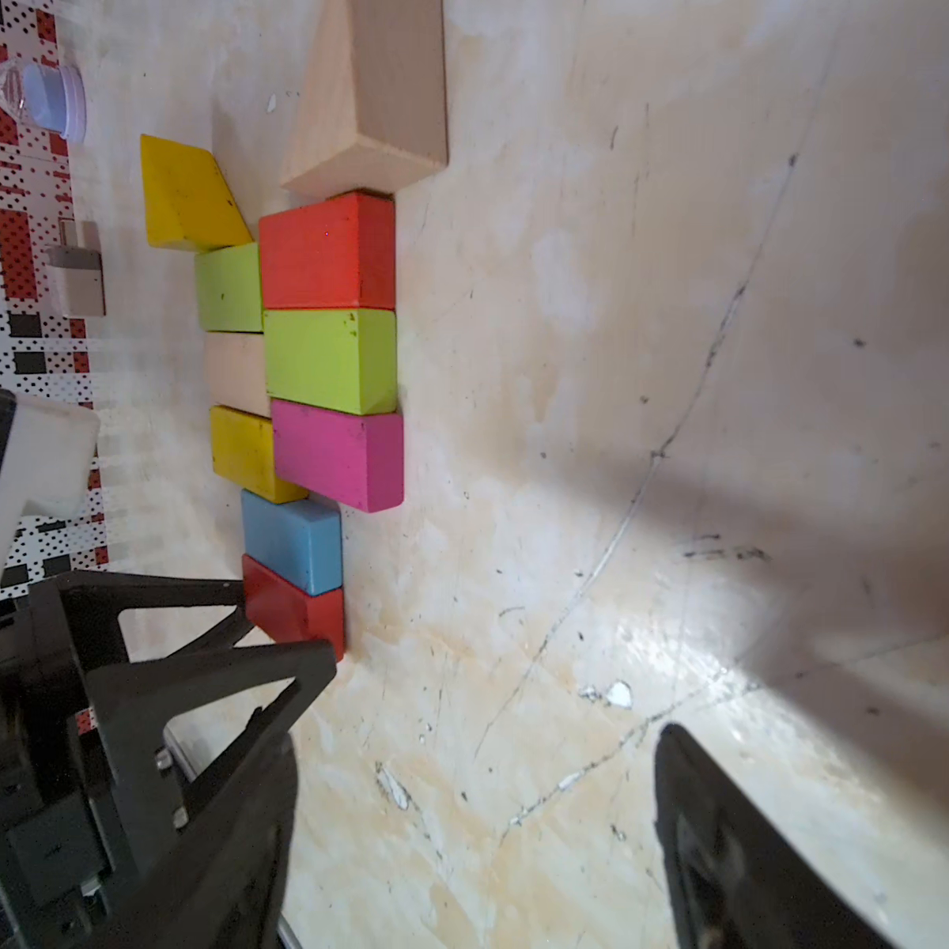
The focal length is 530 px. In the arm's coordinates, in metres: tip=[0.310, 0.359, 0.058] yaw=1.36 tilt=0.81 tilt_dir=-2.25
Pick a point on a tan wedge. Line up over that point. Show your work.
Tan wedge: at (366, 97)
Where the gripper would land: (607, 668)
Offset right in the image: about -0.050 m
Offset up in the image: about 0.126 m
Image right, in the arm's axes = (cos(yaw), sin(yaw)) = (cos(1.36), sin(1.36)) = (0.209, 0.978)
Image up, in the arm's axes = (-sin(yaw), cos(yaw)) = (-0.978, 0.209)
Move = offset right * image right + offset up * image up = -0.050 * (0.209, 0.978) + 0.126 * (-0.978, 0.209) = (-0.134, -0.023) m
New position = tip + move = (0.310, 0.359) + (-0.134, -0.023) = (0.176, 0.336) m
Length of the move = sqrt((-0.134)^2 + (-0.023)^2) = 0.136 m
Lined up already (within 0.02 m)? 0.136 >= 0.02, so no
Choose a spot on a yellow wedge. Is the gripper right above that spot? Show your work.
Yellow wedge: at (187, 194)
Where the gripper would land: (607, 668)
Offset right in the image: about -0.181 m
Offset up in the image: about 0.137 m
Image right, in the arm's axes = (cos(yaw), sin(yaw)) = (cos(1.36), sin(1.36)) = (0.209, 0.978)
Image up, in the arm's axes = (-sin(yaw), cos(yaw)) = (-0.978, 0.209)
Move = offset right * image right + offset up * image up = -0.181 * (0.209, 0.978) + 0.137 * (-0.978, 0.209) = (-0.172, -0.148) m
New position = tip + move = (0.310, 0.359) + (-0.172, -0.148) = (0.138, 0.211) m
Length of the move = sqrt((-0.172)^2 + (-0.148)^2) = 0.227 m
Lined up (within 0.02 m)? 0.227 >= 0.02, so no
